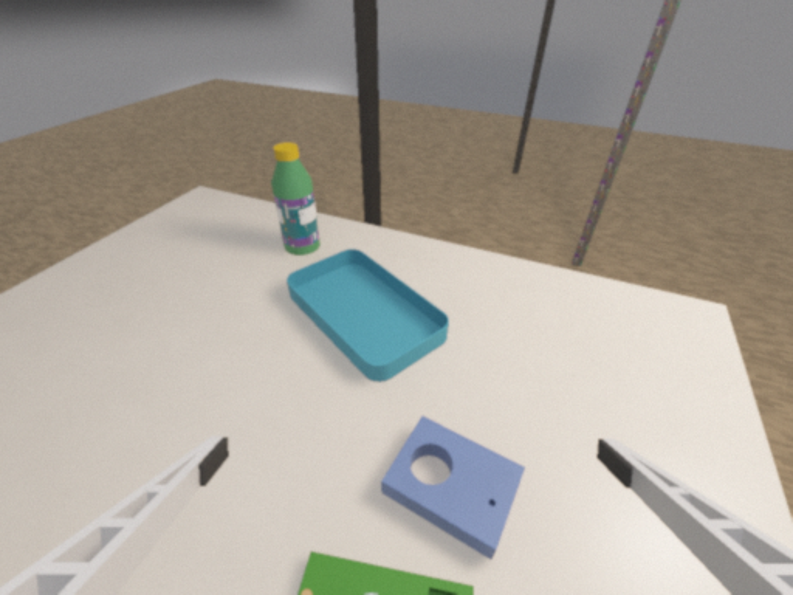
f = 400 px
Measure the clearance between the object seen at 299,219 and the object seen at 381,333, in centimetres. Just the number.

5.7

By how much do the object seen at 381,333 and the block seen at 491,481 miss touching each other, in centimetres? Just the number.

6.3

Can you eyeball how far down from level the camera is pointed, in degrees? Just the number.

40

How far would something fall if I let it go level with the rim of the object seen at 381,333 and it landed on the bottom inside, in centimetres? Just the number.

2.4

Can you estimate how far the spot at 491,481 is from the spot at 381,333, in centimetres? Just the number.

20.1

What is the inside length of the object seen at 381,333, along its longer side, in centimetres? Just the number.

19.2

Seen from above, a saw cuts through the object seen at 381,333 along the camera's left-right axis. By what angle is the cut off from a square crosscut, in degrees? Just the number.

40

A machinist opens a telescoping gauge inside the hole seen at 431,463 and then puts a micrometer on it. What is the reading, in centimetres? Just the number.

3.5

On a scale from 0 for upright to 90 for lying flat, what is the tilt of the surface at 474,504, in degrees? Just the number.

90

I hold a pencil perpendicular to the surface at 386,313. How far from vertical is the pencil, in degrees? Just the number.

0

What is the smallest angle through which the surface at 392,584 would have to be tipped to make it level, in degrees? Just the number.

0

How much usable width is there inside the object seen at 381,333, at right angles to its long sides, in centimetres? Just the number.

10.9

